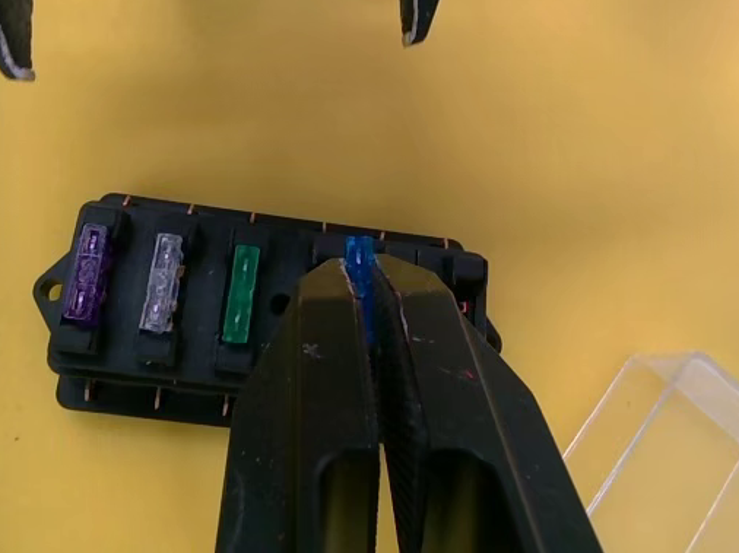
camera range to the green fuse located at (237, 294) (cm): 12.7
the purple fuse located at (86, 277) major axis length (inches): 0.8
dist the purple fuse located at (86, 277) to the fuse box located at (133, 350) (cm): 1.9
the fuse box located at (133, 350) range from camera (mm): 125
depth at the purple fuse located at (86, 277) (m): 0.124
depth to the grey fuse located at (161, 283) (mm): 126
